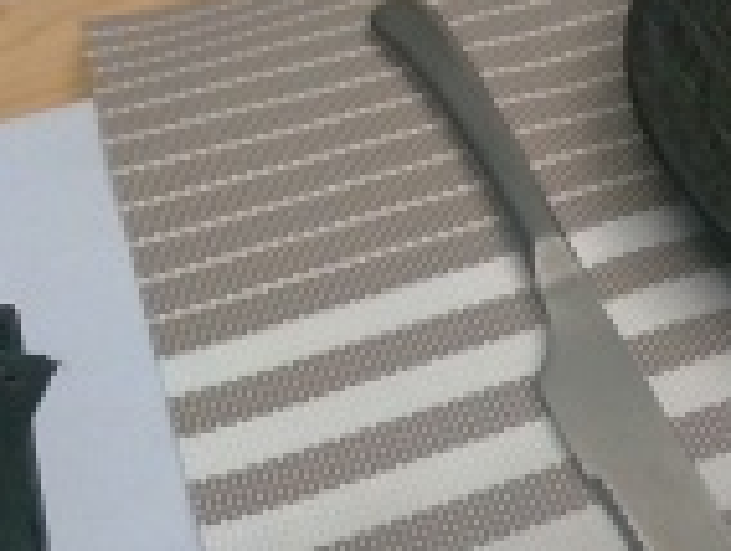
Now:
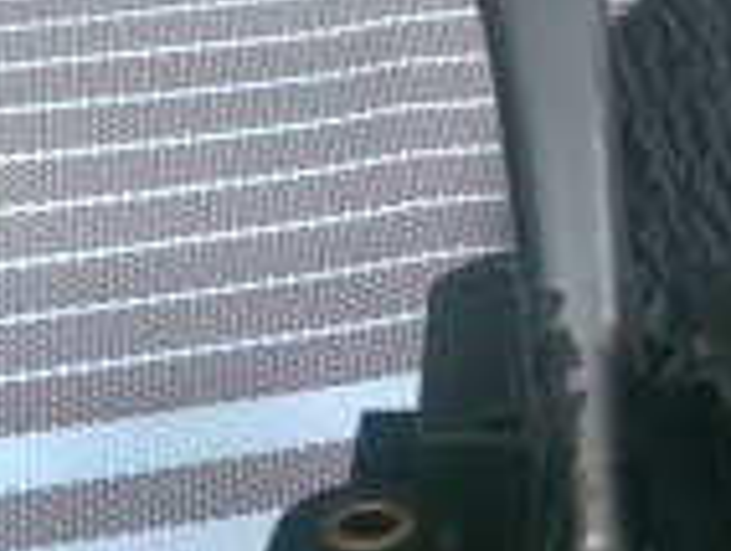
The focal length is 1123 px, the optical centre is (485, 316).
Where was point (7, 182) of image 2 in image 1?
[180, 174]
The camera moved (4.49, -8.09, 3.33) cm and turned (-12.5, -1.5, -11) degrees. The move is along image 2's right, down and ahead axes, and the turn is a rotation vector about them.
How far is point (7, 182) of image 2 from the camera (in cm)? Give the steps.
Match in image 1: (180, 174)
Lens distortion: small
Corrected for the turn = (180, 174) rotated by (12.5, 1.5, 11) degrees = (253, -140)
Disparity in y = -140 - 182 = -322 px
Pixels from centre = -140 - 316 = -456 px
Depth = (focal length * move down - pixels from centre * move ahead) / disparity = (1123 * (-8.09) - (-456) * 3.33) / (-322) = (-9085.07 - (-1518.48)) / (-322) = -7566.59 / (-322) = 23.5 cm
